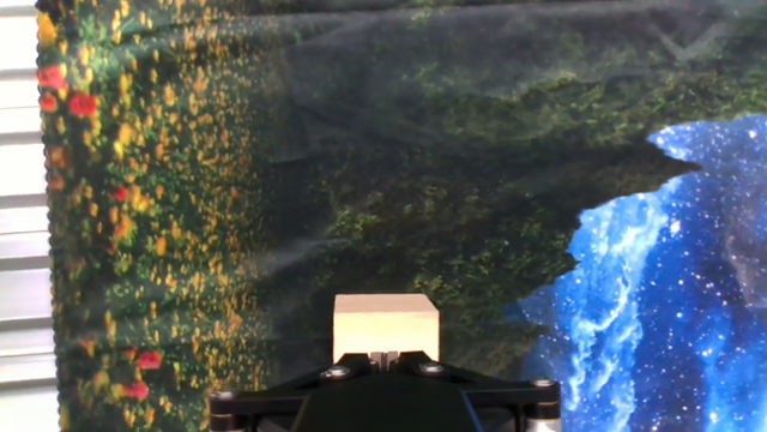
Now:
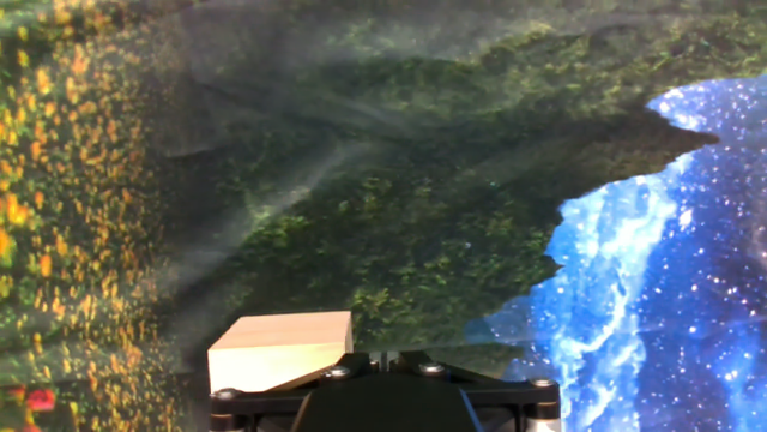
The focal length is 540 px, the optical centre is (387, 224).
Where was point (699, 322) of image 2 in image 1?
[684, 309]
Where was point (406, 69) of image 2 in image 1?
[462, 102]
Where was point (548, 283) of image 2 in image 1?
[568, 275]
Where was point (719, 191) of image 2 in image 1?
[701, 207]
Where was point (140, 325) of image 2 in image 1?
[243, 297]
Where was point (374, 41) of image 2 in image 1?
[438, 80]
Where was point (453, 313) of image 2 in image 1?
[493, 297]
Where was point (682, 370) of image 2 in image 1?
[670, 347]
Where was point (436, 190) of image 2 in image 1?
[482, 198]
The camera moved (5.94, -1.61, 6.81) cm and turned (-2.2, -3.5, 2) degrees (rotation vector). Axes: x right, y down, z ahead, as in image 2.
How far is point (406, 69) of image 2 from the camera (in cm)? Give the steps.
Same point in image 1: (462, 102)
Lens distortion: small
With the camera's turn undone = (462, 102) rotated by (2.2, 3.5, -2) degrees = (492, 75)
Parallax in x = 492 − 406 = 86 px
Pixels from centre = 492 − 387 = 105 px
Depth = (focal length × move right − pixels from centre × move ahead) ÷ parallax = (540 × 5.94 − 105 × 6.81) ÷ 86 = (3207.6 − 715.05) ÷ 86 = 2492.55 ÷ 86 = 29.0 cm
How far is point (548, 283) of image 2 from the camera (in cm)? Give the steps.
Same point in image 1: (568, 275)
Lens distortion: small
With the camera's turn undone = (568, 275) rotated by (2.2, 3.5, -2) degrees = (606, 248)
Parallax in x = 606 − 548 = 58 px
Pixels from centre = 606 − 387 = 219 px
Depth = (focal length × move right − pixels from centre × move ahead) ÷ parallax = (540 × 5.94 − 219 × 6.81) ÷ 58 = (3207.6 − 1491.39) ÷ 58 = 1716.21 ÷ 58 = 29.6 cm
